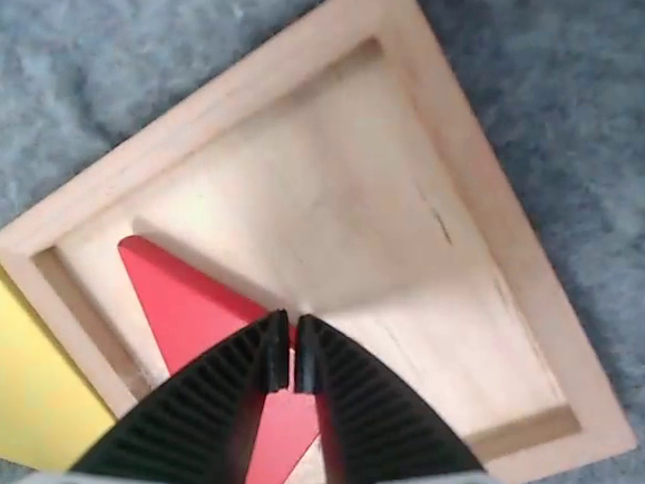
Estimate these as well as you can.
What's the distance to the tray at x=478, y=170 from the camera position (cm)?
11.4 cm.

What's the distance to the red triangle at x=183, y=298 from the camera position (cm)?
13.0 cm.

What's the distance to pixel x=81, y=146 from the camera position (cm)?
13.0 cm.

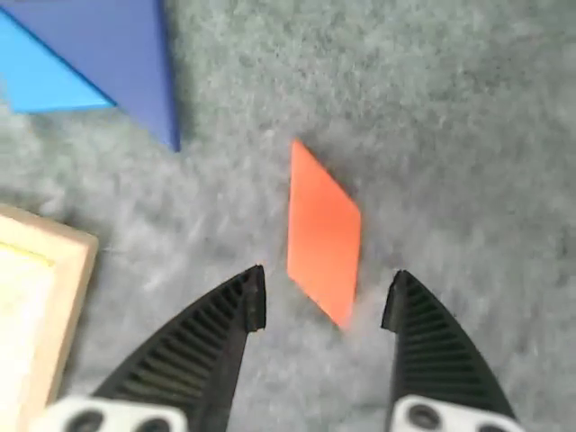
What's the distance to the orange parallelogram at x=324, y=229 from the camera position (cm)?
14.8 cm.

What's the distance to pixel x=326, y=173 from the camera position (cm)?
14.2 cm.

What's the distance to the wooden tray at x=57, y=271 from the camera position (cm)?
14.6 cm.

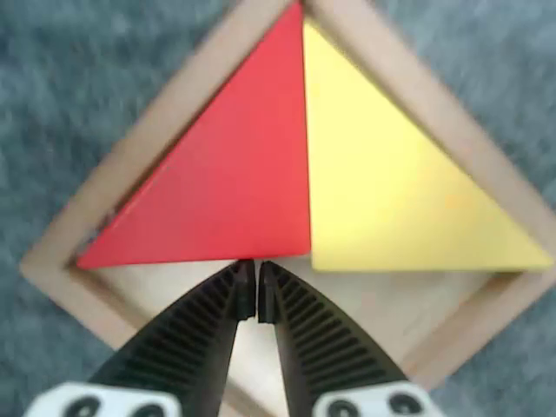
What's the distance to the large red wooden triangle at x=230, y=182 from the camera position (cm)?
11.5 cm.

What's the distance to pixel x=68, y=185 from the camera position (cm)?
12.1 cm.

What's the distance to the large yellow wooden triangle at x=391, y=182 from the camera position (cm)?
11.5 cm.

